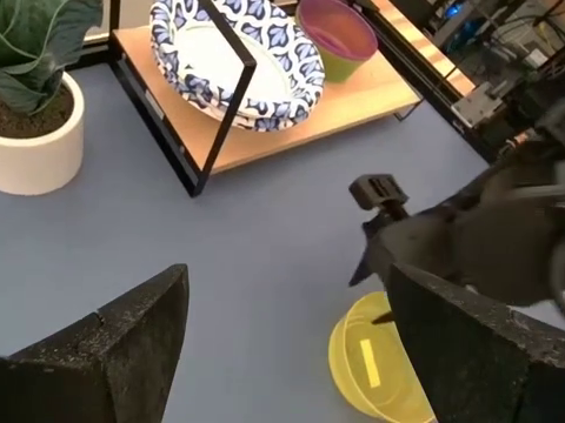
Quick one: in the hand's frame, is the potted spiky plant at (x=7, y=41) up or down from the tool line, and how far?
Up: 3.0 in
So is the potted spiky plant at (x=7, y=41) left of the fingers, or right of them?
Left
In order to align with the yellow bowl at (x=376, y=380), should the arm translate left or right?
Right
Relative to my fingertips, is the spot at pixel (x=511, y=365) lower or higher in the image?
Lower
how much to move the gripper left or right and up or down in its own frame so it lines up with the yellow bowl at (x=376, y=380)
Right: 4.2 in, then down: 8.8 in
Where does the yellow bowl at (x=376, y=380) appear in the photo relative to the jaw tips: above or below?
Below
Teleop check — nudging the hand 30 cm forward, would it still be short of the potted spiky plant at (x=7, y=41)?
No
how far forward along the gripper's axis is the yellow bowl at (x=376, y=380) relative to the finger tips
About 7.9 in
